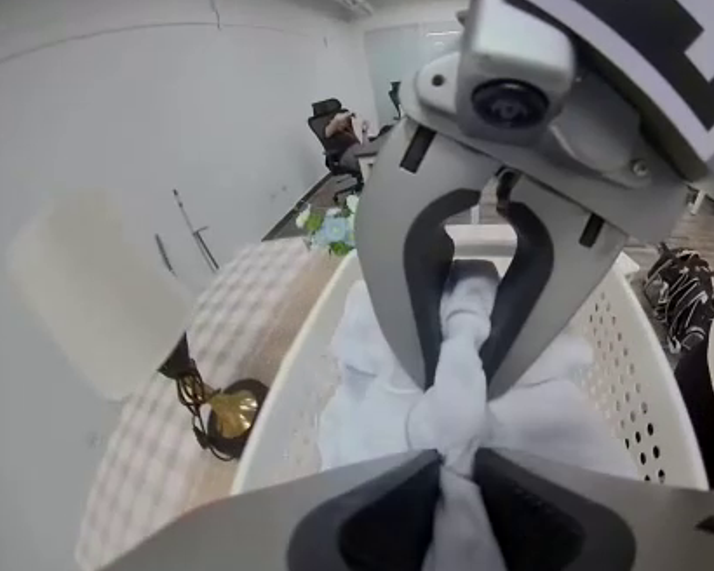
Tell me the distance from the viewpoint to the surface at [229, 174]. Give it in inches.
That's 89.7 inches.
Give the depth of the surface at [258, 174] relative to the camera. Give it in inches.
About 103.2 inches.
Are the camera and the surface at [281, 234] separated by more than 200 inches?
no
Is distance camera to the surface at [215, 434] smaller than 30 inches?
yes
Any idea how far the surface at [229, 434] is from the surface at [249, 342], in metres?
Best guess: 0.195 metres.
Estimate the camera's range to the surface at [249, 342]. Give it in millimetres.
It's 536 millimetres away.
